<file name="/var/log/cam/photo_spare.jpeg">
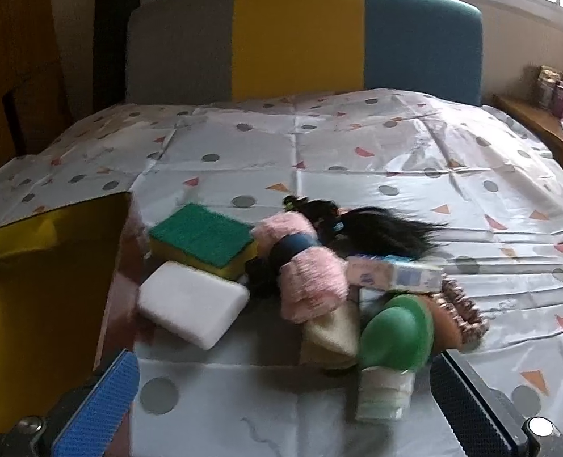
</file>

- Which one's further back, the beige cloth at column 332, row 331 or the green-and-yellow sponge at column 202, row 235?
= green-and-yellow sponge
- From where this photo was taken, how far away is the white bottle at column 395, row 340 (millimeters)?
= 211
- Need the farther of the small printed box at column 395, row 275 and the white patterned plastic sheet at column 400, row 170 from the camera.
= white patterned plastic sheet
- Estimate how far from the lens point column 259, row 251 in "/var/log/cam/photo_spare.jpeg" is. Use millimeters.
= 308
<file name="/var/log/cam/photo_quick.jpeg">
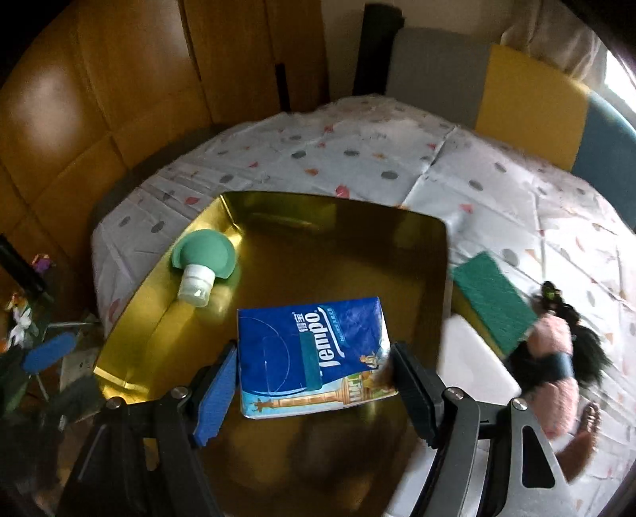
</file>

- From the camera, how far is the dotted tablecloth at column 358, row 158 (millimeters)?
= 398
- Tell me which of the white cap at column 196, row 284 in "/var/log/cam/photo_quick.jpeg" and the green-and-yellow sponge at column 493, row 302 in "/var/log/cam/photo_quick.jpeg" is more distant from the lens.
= white cap
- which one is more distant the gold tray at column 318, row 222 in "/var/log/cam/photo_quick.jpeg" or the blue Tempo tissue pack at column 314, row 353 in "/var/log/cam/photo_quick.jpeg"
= gold tray
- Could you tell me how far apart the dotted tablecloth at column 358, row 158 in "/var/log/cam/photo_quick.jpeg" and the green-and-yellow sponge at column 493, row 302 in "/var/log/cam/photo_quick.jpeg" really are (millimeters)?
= 329
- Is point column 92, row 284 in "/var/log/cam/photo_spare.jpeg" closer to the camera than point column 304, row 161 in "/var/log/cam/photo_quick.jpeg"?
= Yes
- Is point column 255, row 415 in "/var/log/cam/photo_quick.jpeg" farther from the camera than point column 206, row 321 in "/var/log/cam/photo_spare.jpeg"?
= No
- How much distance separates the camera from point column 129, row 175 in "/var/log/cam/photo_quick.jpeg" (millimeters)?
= 585
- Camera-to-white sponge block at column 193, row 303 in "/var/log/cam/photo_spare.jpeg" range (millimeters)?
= 266
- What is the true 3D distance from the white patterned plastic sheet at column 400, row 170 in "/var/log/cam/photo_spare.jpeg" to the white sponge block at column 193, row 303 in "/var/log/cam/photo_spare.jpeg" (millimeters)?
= 397
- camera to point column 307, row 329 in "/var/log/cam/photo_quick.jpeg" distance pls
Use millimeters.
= 109
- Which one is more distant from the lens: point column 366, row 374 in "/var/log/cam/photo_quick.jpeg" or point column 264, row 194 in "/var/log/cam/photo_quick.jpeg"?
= point column 264, row 194 in "/var/log/cam/photo_quick.jpeg"
